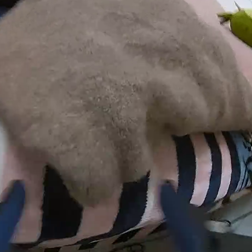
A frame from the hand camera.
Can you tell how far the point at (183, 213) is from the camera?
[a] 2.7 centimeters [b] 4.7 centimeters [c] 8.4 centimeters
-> c
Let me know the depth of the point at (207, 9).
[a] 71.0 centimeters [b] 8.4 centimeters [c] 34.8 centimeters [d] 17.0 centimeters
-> a
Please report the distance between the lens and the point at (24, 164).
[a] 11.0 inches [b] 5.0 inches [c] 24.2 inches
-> b
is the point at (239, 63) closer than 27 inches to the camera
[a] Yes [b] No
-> a
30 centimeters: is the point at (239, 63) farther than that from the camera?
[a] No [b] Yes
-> b
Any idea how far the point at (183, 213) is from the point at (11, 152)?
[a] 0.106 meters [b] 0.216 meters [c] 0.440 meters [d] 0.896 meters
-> a
